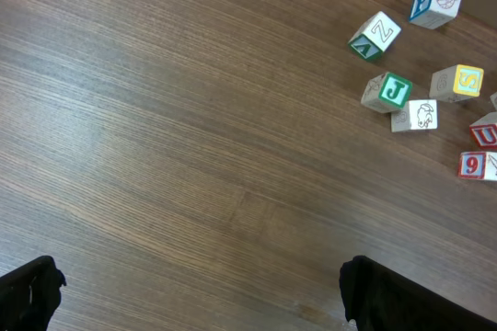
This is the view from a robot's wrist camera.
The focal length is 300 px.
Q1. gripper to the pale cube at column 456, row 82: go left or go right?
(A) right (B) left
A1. (A)

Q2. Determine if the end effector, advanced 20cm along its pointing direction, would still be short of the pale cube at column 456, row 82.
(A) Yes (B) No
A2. (A)

